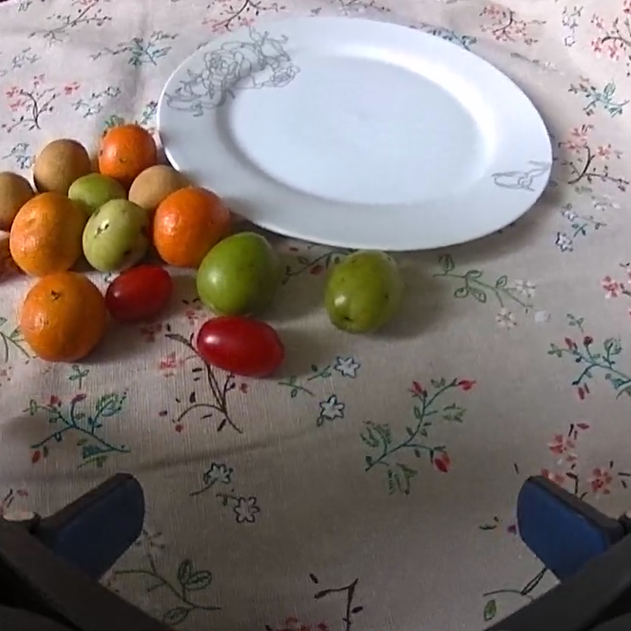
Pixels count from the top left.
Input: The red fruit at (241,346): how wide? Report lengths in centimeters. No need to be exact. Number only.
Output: 2
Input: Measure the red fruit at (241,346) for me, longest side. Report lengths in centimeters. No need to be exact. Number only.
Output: 3
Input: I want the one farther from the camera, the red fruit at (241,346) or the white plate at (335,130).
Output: white plate
